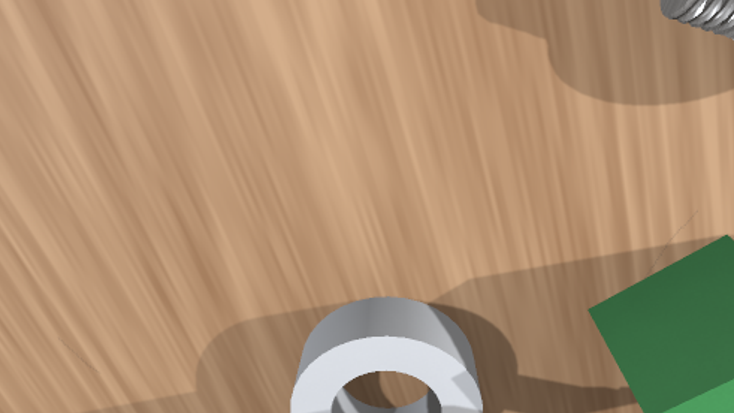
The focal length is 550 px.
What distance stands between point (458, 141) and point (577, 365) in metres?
0.08

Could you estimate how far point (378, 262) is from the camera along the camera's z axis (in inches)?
6.28

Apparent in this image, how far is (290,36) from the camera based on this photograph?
135mm

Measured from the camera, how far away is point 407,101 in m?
0.14

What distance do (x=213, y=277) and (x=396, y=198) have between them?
6.0cm

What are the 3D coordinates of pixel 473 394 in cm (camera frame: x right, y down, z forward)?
(3.0, 5.3, 15.3)

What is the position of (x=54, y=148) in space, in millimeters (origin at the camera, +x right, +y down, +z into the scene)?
(-83, -15, 150)

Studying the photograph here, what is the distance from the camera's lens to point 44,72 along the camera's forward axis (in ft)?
0.47

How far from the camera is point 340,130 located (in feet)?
0.47

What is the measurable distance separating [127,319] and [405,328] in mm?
86

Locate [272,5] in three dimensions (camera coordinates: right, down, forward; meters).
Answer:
(-0.022, -0.048, 0.132)

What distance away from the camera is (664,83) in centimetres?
13.4

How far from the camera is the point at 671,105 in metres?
0.14

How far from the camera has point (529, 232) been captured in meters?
0.15

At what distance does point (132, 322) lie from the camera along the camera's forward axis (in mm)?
172
